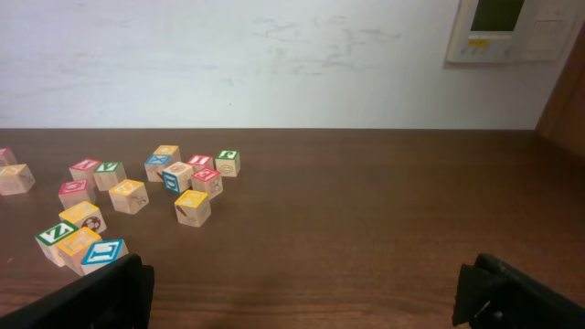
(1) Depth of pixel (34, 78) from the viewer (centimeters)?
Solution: 56.0 centimeters.
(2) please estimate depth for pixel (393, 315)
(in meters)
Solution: 0.262 meters.
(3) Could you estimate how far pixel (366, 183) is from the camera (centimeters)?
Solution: 45.0 centimeters.
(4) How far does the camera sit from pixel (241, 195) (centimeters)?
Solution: 41.9 centimeters.
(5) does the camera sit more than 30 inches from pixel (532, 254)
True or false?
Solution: False.
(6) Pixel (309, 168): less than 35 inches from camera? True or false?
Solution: True.
